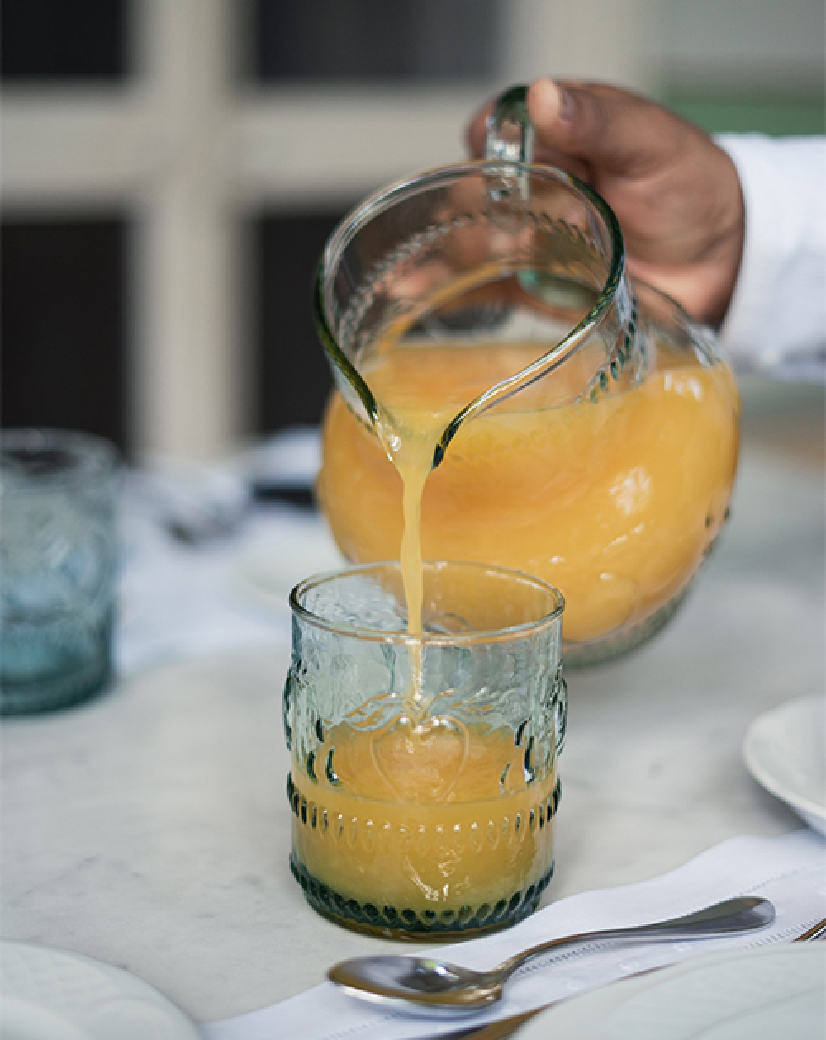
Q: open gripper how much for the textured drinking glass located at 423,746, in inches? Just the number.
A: 3.3
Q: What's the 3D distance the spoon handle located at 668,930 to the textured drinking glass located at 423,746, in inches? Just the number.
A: 3.7
